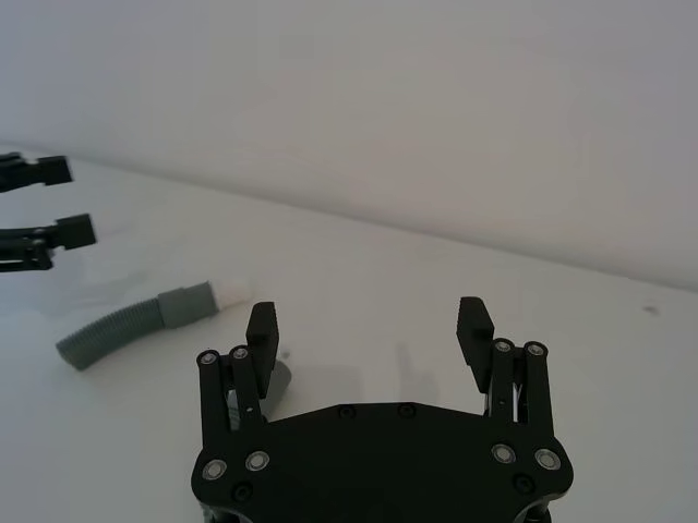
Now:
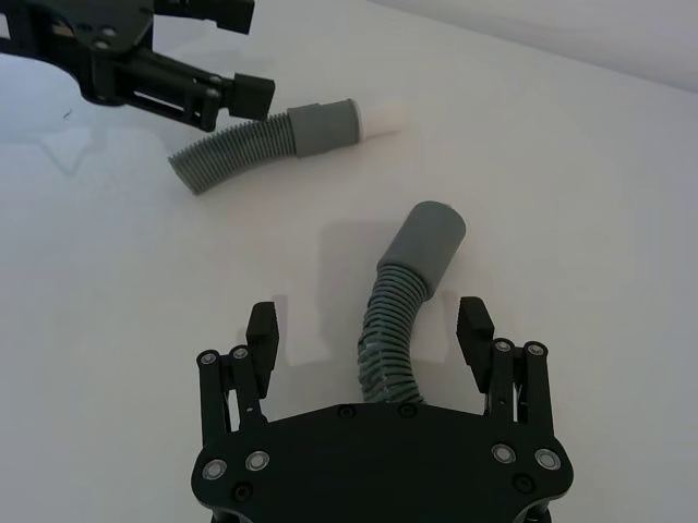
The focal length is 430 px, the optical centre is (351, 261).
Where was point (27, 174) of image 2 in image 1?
out of view
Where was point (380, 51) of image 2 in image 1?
[238, 236]
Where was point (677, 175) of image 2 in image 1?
[447, 310]
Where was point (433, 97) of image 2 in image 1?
[277, 269]
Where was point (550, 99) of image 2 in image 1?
[362, 263]
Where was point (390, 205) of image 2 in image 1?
hidden
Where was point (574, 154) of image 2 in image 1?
[377, 302]
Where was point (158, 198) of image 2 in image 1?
[45, 378]
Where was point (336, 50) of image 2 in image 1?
[204, 238]
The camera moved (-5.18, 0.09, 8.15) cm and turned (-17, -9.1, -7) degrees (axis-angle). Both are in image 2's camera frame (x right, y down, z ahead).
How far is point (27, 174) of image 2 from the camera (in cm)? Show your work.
Match in image 1: out of view, so can't triangulate
Depth: about 26.1 cm
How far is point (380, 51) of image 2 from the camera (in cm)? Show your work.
Match in image 1: (238, 236)
Lens distortion: small
Without the rotation = (238, 236) rotated by (17, 9.1, 7) degrees = (316, 94)
Shift in x = 316 - 380 = -64 px
Pixels from centre = 316 - 351 = -35 px
Depth = (focal length * move right - pixels from centre * move ahead) / shift = (430 * (-5.18) - (-35) * 8.15) / (-64) = (-2227.4 - (-285.25)) / (-64) = -1942.15 / (-64) = 30.3 cm
